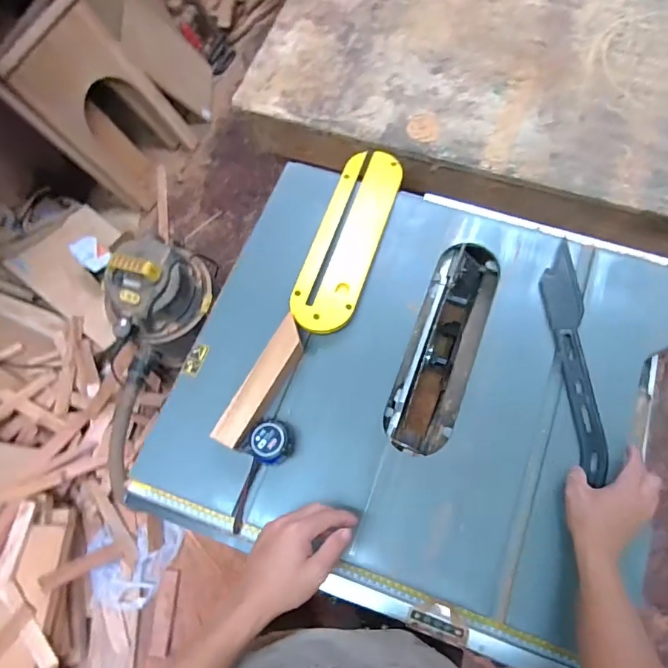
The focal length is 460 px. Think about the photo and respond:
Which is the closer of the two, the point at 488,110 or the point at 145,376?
the point at 488,110

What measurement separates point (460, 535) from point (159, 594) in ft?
4.00

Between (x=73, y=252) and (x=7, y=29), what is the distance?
69.5cm

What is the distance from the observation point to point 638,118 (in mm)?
823

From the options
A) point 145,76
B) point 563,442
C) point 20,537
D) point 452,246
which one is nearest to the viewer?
point 563,442

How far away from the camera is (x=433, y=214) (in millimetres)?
769

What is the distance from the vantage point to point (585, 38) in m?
0.93

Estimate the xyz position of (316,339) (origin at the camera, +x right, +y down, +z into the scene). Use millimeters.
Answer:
(-22, 12, 678)

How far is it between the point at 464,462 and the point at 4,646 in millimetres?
1394

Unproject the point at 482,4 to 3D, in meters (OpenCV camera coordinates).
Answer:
(0.311, -0.671, 0.982)

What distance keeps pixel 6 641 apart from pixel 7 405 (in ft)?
2.46

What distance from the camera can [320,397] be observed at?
660mm

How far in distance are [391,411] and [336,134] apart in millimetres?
545

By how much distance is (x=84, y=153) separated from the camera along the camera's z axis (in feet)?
6.26

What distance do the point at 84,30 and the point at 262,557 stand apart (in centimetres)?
210.1

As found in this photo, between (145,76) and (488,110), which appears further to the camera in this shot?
(145,76)

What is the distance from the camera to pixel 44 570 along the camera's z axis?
4.175 ft

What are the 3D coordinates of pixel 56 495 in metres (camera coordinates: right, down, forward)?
(-0.859, 0.514, 1.470)

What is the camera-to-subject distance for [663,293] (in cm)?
66.3

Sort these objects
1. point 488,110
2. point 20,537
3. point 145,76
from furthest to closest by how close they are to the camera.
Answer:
1. point 145,76
2. point 20,537
3. point 488,110

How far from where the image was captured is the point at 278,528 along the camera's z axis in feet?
1.55

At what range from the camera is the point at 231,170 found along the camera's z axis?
2.16 metres
